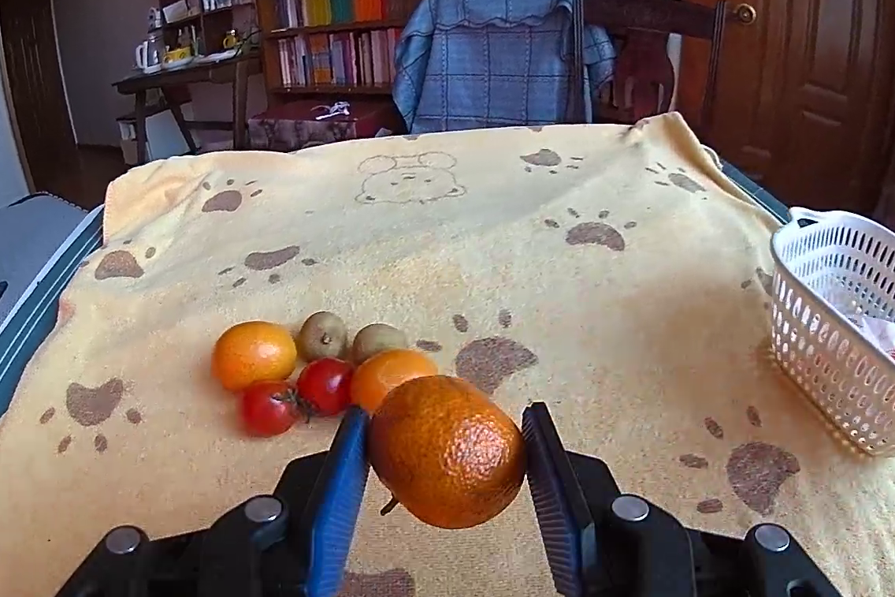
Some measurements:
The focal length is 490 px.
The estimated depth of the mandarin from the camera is 10.1 cm.
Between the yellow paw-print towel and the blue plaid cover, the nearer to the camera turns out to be the yellow paw-print towel.
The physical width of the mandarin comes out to 3.9 cm.
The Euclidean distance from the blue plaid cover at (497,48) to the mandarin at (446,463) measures 134.7 cm.
